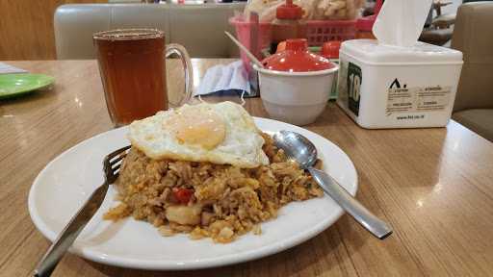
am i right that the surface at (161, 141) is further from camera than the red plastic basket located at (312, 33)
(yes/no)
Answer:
no
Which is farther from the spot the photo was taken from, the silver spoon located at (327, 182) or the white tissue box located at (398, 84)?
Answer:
white tissue box
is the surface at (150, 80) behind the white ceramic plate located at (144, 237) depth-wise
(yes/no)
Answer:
yes
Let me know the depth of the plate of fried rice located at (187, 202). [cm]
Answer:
39.6
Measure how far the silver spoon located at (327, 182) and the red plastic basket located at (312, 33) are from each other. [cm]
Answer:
46.1
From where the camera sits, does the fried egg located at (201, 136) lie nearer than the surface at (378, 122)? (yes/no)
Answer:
yes
